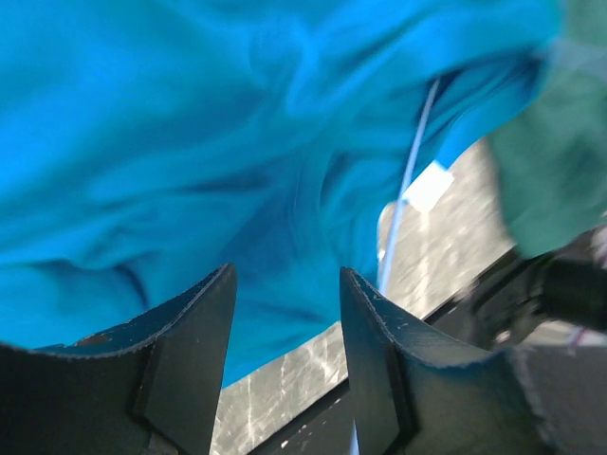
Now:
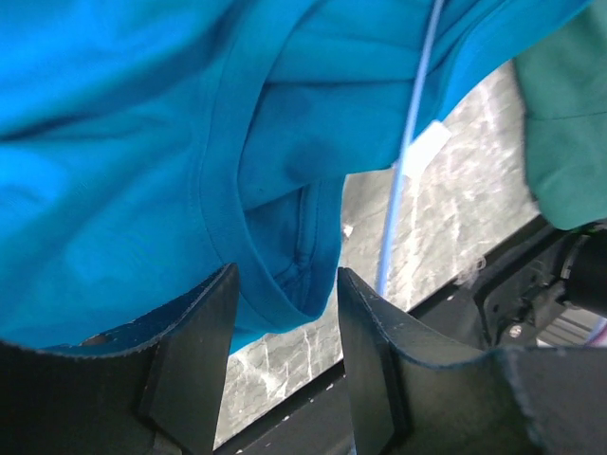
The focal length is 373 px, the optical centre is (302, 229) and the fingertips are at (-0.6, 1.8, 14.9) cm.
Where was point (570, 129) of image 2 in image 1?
[528, 185]
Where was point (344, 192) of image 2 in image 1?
[379, 225]
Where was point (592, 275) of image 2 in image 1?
[558, 292]
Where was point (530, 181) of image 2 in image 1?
[507, 220]
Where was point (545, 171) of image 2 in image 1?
[515, 214]
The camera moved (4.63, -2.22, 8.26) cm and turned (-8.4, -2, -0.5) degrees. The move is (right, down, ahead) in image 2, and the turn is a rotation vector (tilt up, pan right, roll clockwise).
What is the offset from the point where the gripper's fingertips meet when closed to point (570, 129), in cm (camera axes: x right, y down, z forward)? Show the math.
Same point in image 1: (528, 185)
Lens distortion: small
With the camera's turn undone = (528, 185) rotated by (8.4, 2, 0.5) degrees = (554, 129)
Parallax in x = 554 - 570 = -16 px
Pixels from centre = 554 - 302 = 252 px
Depth = (focal length × move right - pixels from centre × move ahead) / parallax = (373 × 4.63 - 252 × 8.26) / (-16) = (1726.99 - 2081.52) / (-16) = -354.53 / (-16) = 22.2 cm
Right of the camera ≈ 16.2 cm
Down from the camera ≈ -6.1 cm
From the fingertips = (right, down, depth) - fingertips = (16.2, -6.1, 22.2) - (-0.6, 1.8, 14.9) = (16.8, -7.9, 7.3) cm
Between the fingers? no
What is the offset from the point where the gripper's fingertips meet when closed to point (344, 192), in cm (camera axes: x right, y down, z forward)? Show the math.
Same point in image 1: (379, 225)
Lens distortion: small
With the camera's turn undone = (379, 225) rotated by (8.4, 2, 0.5) degrees = (394, 170)
Parallax in x = 394 - 344 = 50 px
Pixels from centre = 394 - 302 = 92 px
Depth = (focal length × move right - pixels from centre × move ahead) / parallax = (373 × 4.63 - 92 × 8.26) / 50 = (1726.99 - 759.92) / 50 = 967.07 / 50 = 19.3 cm
Right of the camera = (x - centre x) × depth / focal length = (344 - 302) × 19.3 / 373 = 2.2 cm
Down from the camera = (y - centre y) × depth / focal length = (192 - 229) × 19.3 / 373 = -1.9 cm
From the fingertips = (right, down, depth) - fingertips = (2.2, -1.9, 19.3) - (-0.6, 1.8, 14.9) = (2.8, -3.7, 4.4) cm
Between the fingers? no
